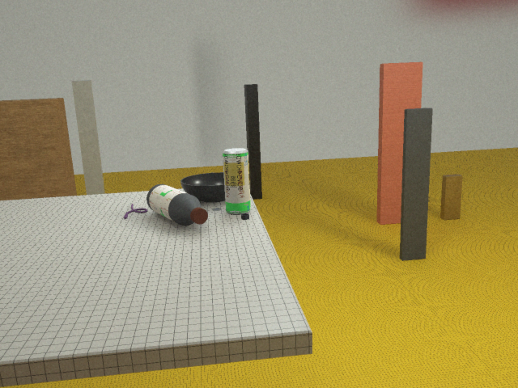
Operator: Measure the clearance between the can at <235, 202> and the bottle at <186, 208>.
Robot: 68 mm
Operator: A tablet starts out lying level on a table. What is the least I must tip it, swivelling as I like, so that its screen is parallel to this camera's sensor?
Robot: 76 deg
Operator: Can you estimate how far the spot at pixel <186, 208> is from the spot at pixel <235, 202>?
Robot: 124 mm
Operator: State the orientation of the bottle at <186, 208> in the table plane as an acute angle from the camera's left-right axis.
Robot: 56 deg
